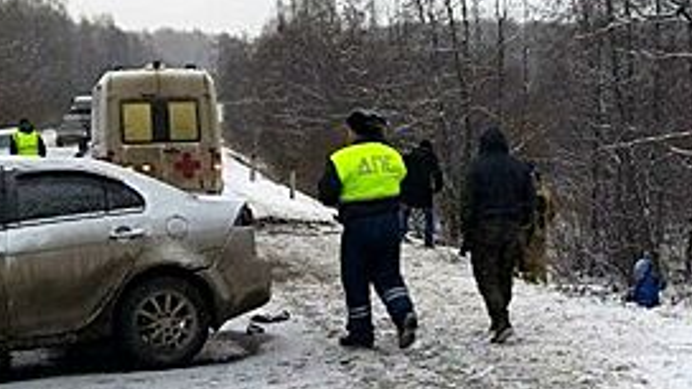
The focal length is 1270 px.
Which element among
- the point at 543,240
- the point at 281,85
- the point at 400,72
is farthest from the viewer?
the point at 281,85

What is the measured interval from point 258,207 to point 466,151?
748cm

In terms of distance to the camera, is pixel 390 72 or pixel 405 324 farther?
pixel 390 72

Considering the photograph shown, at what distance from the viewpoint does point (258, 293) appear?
9.66 metres

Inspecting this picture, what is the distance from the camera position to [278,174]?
58793mm

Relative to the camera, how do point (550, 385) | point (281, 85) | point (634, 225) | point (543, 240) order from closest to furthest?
point (550, 385) → point (543, 240) → point (634, 225) → point (281, 85)

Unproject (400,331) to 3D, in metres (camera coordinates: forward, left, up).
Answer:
(9.79, -0.42, -1.07)

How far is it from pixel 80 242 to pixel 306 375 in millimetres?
1837

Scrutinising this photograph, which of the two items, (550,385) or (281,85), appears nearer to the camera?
(550,385)

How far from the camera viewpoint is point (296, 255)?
61.5 feet

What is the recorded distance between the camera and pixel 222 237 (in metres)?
9.45

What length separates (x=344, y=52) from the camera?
54044 mm

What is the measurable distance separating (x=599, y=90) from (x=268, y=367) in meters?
31.9

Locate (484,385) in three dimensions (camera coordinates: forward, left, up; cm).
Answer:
(815, -90, -123)

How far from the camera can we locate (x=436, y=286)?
1429 cm

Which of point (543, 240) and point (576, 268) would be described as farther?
point (576, 268)

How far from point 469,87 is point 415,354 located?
1170 inches

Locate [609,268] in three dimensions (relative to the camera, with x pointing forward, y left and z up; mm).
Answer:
(36612, -7604, -2136)

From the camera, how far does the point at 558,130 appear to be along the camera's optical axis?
40.9 m

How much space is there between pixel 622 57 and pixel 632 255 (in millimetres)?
6323

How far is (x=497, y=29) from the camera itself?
147 ft

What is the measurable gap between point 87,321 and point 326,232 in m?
14.9

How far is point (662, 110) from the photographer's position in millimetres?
37151
